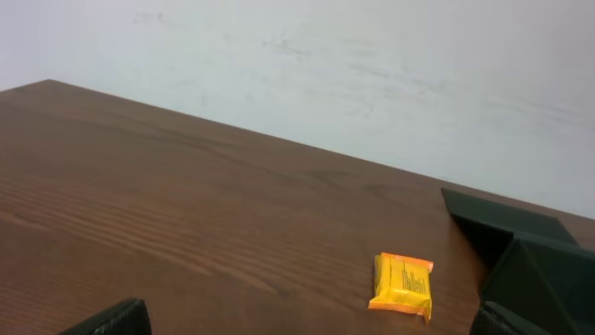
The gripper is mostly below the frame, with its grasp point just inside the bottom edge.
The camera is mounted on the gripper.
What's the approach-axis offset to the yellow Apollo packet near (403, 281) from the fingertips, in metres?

0.192 metres

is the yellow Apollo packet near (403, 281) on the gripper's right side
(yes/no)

yes

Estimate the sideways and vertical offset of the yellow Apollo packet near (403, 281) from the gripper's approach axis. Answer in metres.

0.091 metres to the right; 0.148 metres down

